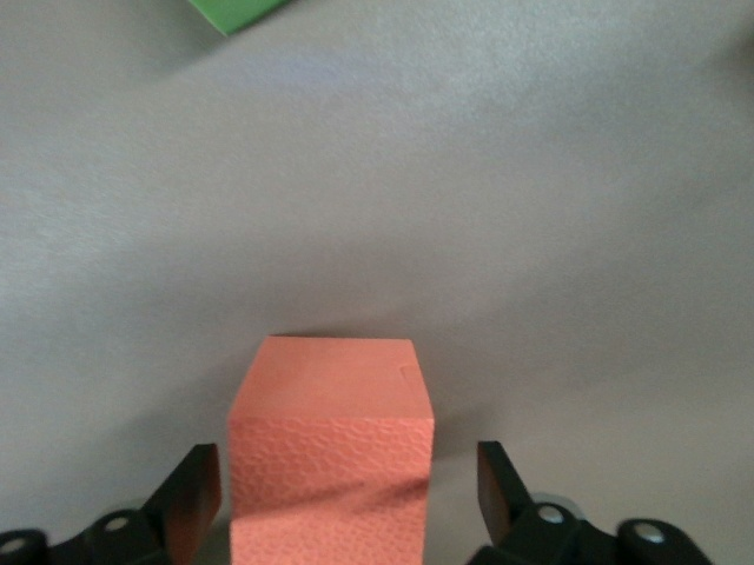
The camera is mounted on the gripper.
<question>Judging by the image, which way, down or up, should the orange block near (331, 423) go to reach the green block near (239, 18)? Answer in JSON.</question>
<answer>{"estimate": "up"}</answer>
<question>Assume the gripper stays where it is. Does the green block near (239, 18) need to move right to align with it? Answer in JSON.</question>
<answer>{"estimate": true}</answer>
